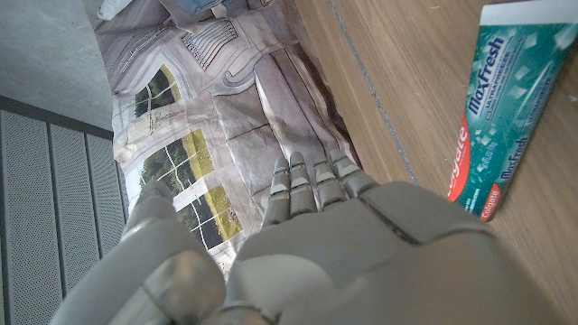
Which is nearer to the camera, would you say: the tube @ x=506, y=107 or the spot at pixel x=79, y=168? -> the tube @ x=506, y=107
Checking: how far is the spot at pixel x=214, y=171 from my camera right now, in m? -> roughly 0.600 metres
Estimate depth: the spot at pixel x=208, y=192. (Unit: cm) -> roughly 59.8 centimetres
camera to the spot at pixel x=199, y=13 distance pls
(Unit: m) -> roughly 0.821 metres
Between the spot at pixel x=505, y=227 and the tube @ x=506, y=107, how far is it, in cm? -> roughly 12.2 centimetres
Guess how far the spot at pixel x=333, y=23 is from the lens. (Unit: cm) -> roughly 43.9 centimetres
